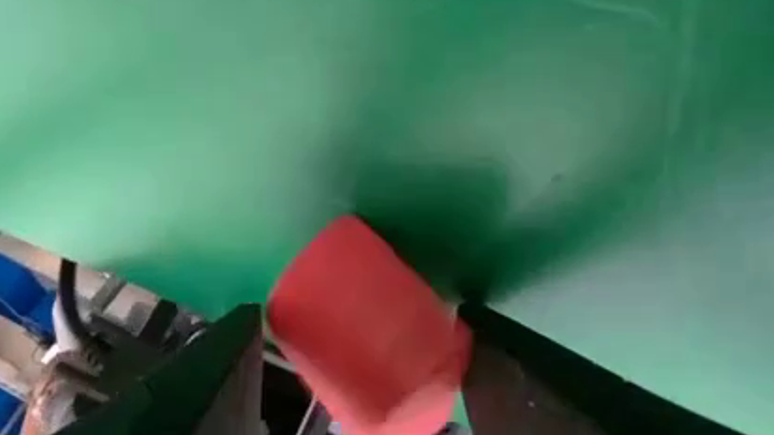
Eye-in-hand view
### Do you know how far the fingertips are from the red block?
Approx. 11 mm

